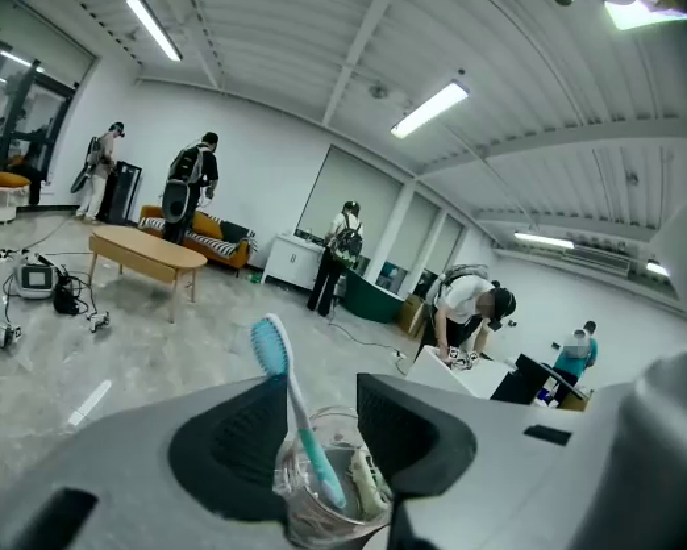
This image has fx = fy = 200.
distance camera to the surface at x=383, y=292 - 328 cm
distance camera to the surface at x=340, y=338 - 227 cm
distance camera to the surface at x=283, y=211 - 324 cm
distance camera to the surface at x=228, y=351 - 122 cm
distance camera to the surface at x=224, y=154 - 267 cm
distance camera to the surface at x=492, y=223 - 388 cm
